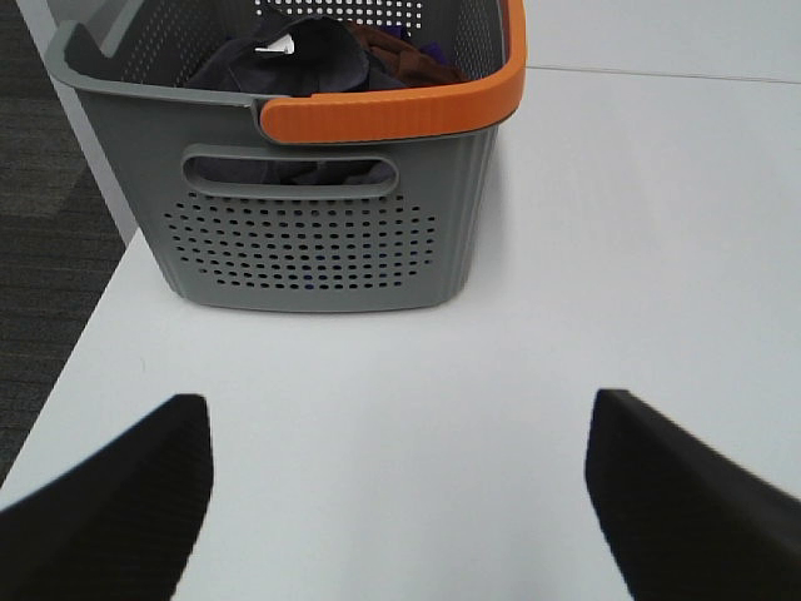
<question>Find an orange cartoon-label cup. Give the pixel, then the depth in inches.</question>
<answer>orange cartoon-label cup not visible</answer>
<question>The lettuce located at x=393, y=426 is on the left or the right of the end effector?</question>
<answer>not visible</answer>
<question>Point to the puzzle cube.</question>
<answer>not in view</answer>
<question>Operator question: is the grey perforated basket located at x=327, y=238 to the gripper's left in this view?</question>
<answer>yes</answer>
